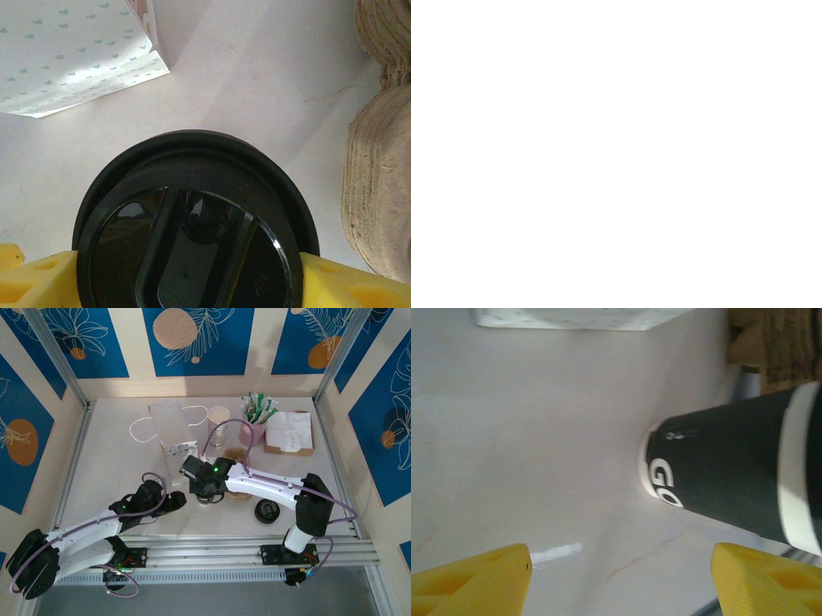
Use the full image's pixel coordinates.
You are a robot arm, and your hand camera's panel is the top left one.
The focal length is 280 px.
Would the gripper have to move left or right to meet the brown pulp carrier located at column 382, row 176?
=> Right.
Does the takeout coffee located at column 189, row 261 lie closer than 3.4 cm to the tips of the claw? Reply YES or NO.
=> YES.
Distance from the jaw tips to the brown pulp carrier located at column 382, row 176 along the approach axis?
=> About 3.2 cm.
